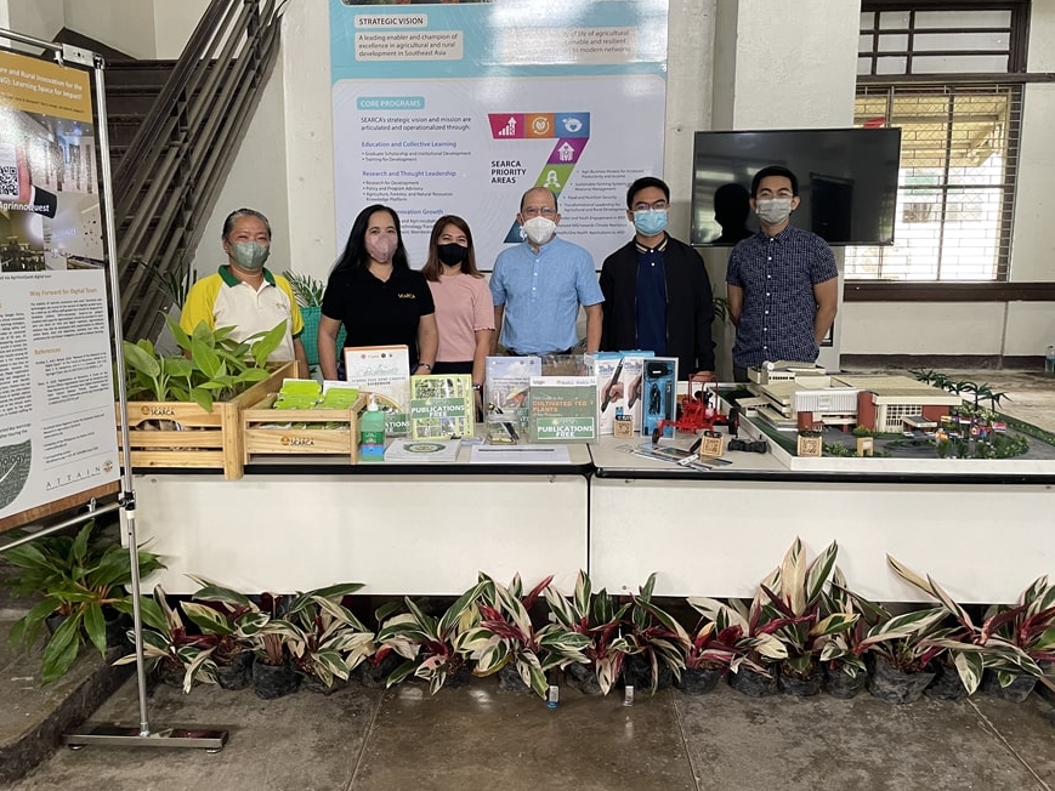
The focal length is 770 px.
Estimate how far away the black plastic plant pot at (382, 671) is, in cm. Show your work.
Opposite edges: (391, 651), (365, 685)
Actual span ≈ 12.8 cm
Span in pixels = √((391 − 365)² + (685 − 651)²) = 43 px
Depth = focal length × actual span ÷ span in pixels = 770 × 12.8 ÷ 43 = 229.2 cm
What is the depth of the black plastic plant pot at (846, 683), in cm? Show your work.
Opposite edges: (825, 680), (866, 680)
Actual span ≈ 11.8 cm
Span in pixels = 866 − 825 = 41 px
Depth = focal length × actual span ÷ span in pixels = 770 × 11.8 ÷ 41 = 221.6 cm
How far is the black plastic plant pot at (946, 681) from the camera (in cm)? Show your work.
Opposite edges: (925, 693), (967, 693)
Actual span ≈ 11.8 cm
Span in pixels = 967 − 925 = 42 px
Depth = focal length × actual span ÷ span in pixels = 770 × 11.8 ÷ 42 = 216.3 cm
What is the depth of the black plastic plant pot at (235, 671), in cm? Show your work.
Opposite edges: (235, 654), (235, 690)
Actual span ≈ 10.9 cm
Span in pixels = 690 − 654 = 36 px
Depth = focal length × actual span ÷ span in pixels = 770 × 10.9 ÷ 36 = 233.1 cm
